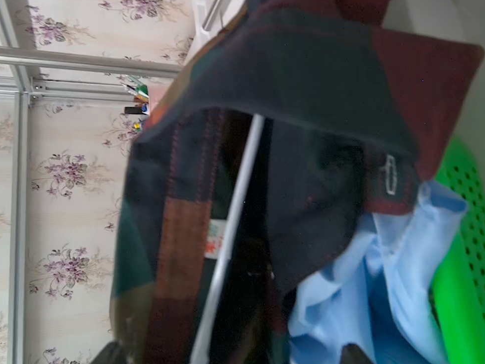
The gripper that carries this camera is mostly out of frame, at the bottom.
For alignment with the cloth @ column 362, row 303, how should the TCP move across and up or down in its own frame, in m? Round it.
0.07 right and 0.05 down
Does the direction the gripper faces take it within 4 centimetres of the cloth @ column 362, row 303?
no
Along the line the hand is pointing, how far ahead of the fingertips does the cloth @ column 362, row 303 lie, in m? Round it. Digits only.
0.07
